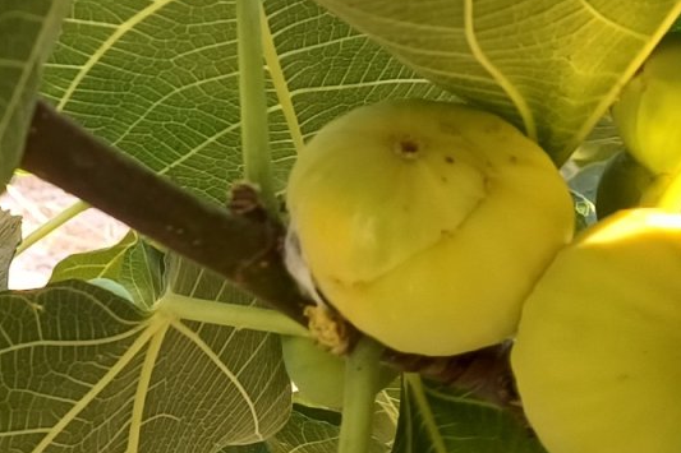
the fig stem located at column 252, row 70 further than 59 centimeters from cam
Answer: No
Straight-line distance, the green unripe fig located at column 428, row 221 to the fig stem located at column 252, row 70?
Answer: I'd say 6 centimeters.
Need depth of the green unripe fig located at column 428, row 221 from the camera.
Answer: 28 centimeters, roughly.
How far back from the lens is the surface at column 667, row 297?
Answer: Roughly 27 centimeters from the viewpoint.
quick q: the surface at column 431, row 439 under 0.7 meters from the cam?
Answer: Yes
